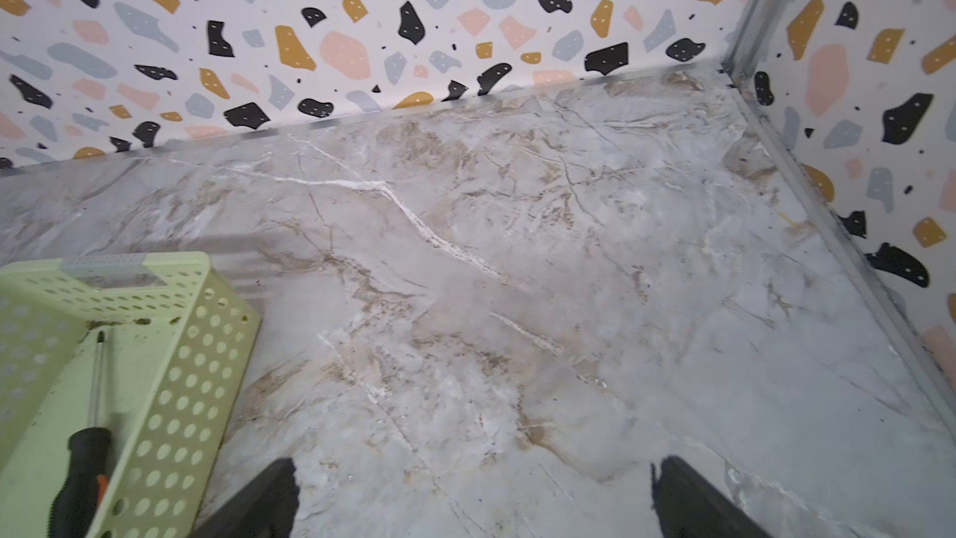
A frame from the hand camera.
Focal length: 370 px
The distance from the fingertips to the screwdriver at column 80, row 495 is 35 centimetres.
